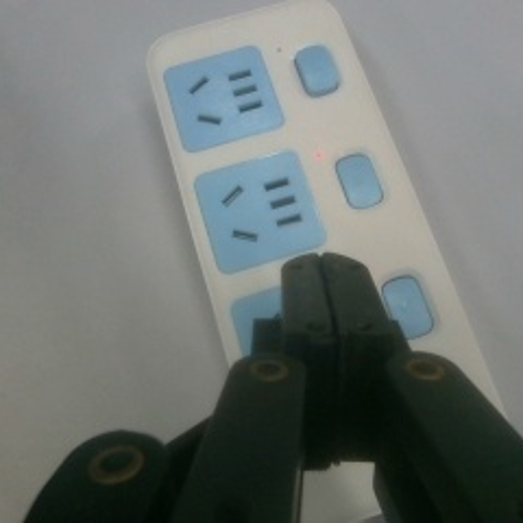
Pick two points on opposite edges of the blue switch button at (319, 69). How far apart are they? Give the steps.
True size ≈ 1.2 cm
Edge pixels: (302, 77), (334, 64)
Size in pixels = √((334 − 302)² + (77 − 64)²) = 35 px
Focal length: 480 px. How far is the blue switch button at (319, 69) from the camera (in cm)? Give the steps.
Depth = focal length × true size / size in pixels = 480 × 1.2 / 35 = 16.5 cm
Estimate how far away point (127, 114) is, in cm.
19.0
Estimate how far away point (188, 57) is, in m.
0.163
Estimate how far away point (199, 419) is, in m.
0.161
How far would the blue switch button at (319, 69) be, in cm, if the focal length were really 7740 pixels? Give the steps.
Depth = focal length × true size / size in pixels = 7740 × 1.2 / 35 = 265.4 cm
